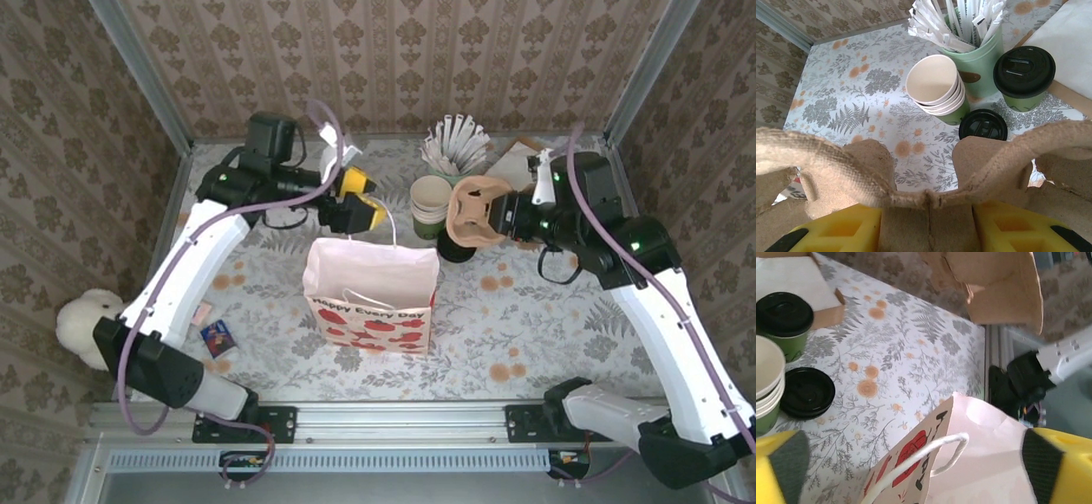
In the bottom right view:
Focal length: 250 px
L/R of the loose lid at (806, 393) w.r.t. gripper: left
the loose lid at (806, 393) ahead of fingertips along the tool axis (cm): 28.0
